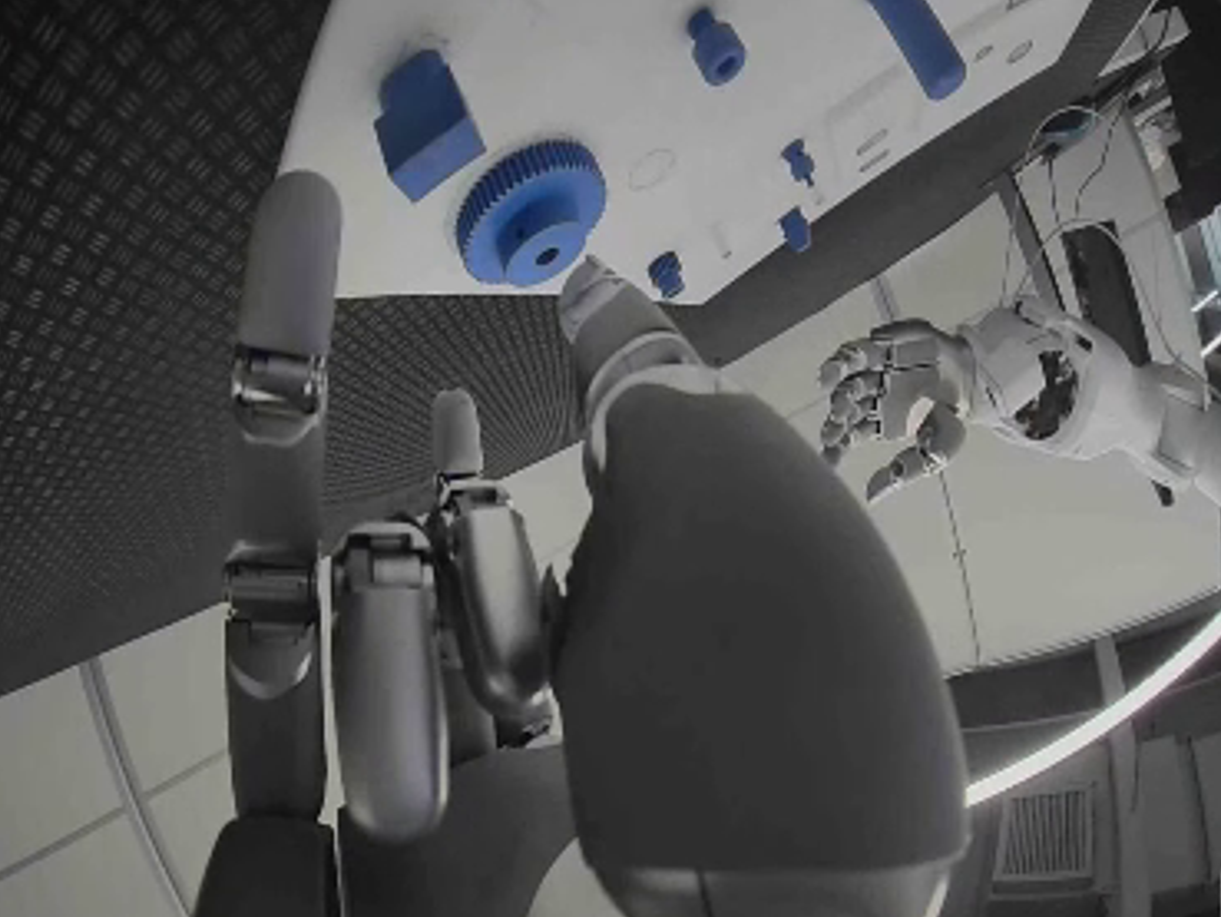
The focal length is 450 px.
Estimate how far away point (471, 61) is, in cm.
9.4
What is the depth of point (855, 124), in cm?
18.9
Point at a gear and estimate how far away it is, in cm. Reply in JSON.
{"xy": [527, 213], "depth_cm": 14.3}
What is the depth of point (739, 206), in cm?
25.3
